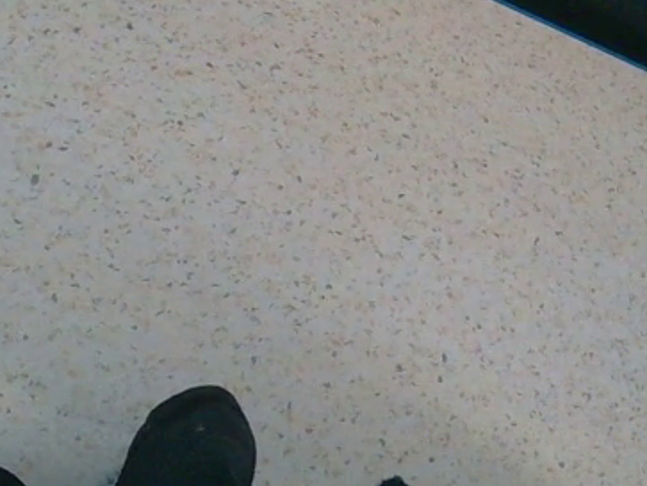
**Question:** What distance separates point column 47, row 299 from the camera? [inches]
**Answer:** It's 11.1 in away.

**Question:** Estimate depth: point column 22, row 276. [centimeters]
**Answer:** Estimated at 28.2 cm.

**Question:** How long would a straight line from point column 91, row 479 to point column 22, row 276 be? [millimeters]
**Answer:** Around 90 mm.

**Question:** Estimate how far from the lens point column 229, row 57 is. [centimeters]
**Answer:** Estimated at 37.8 cm.

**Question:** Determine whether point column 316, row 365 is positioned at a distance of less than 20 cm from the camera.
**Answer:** No

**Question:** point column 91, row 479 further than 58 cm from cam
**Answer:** No

